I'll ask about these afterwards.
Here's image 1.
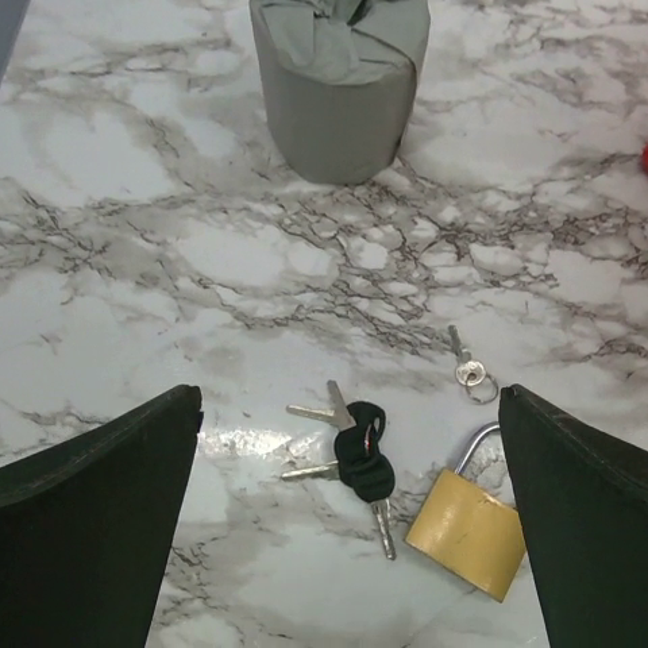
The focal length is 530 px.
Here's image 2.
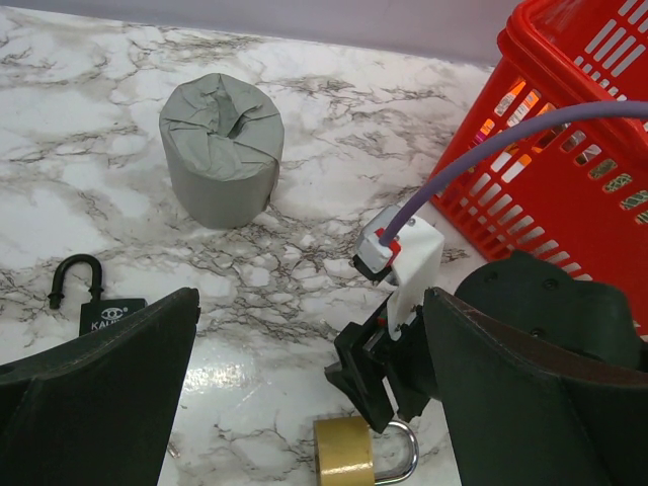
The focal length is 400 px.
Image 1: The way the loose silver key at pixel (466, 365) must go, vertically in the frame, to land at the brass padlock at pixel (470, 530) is down.
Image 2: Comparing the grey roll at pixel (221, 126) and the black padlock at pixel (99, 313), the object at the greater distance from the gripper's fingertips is the black padlock.
